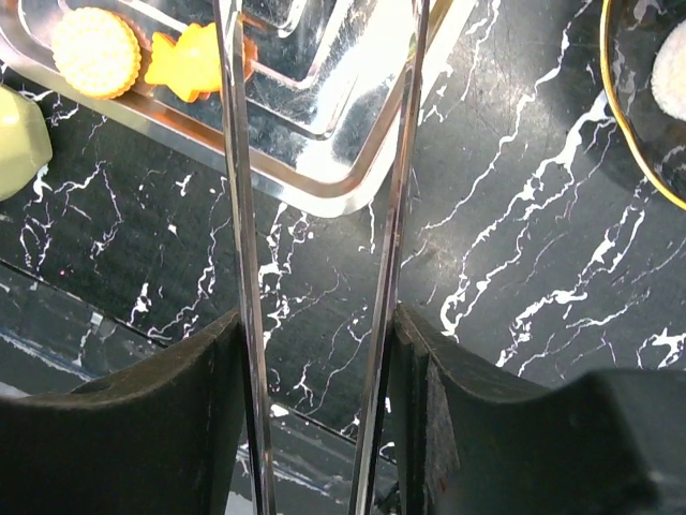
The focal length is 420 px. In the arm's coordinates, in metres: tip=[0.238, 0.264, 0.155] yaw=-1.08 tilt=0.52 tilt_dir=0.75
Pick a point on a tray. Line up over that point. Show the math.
Tray: pixel (323, 90)
Going straight down, the gripper lands at: (355, 213)
Gap right in the image ≈ -0.022 m
Gap up in the image ≈ 0.073 m
Image right, in the arm's axes = (cos(yaw), sin(yaw)) = (cos(-1.08), sin(-1.08)) = (0.471, -0.882)
Image up, in the arm's axes = (-sin(yaw), cos(yaw)) = (0.882, 0.471)
Move = gap right · image right + gap up · image up = -0.022 · (0.471, -0.882) + 0.073 · (0.882, 0.471) = (0.054, 0.054) m
Goal = tip + move = (0.238, 0.264) + (0.054, 0.054) = (0.292, 0.318) m
Length of the move = √(0.054² + 0.054²) = 0.076 m
Lined up already (within 0.02 m)? 0.076 ≥ 0.02, so no
